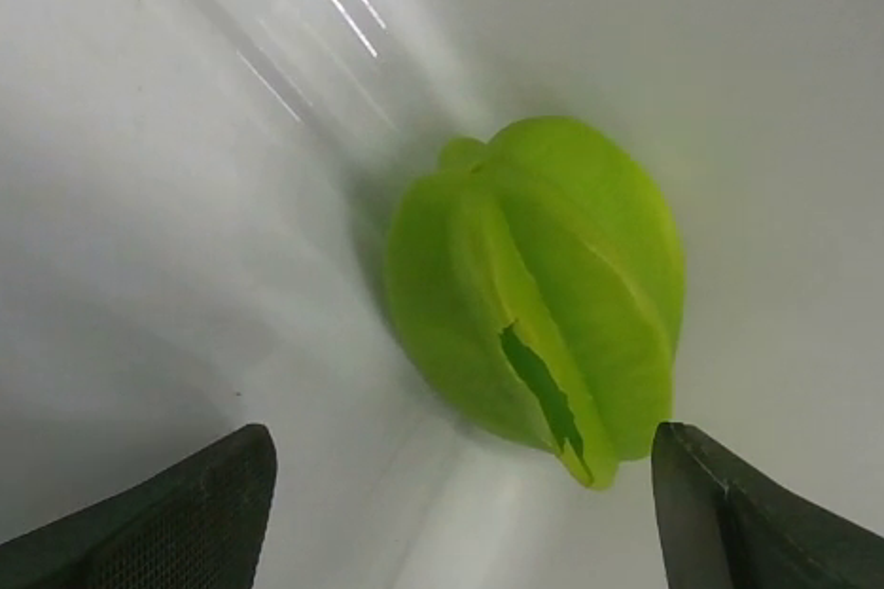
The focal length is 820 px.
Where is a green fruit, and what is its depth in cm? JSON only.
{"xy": [536, 252], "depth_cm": 14.9}
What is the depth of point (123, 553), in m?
0.089
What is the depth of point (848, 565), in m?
0.082
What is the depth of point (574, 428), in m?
0.167
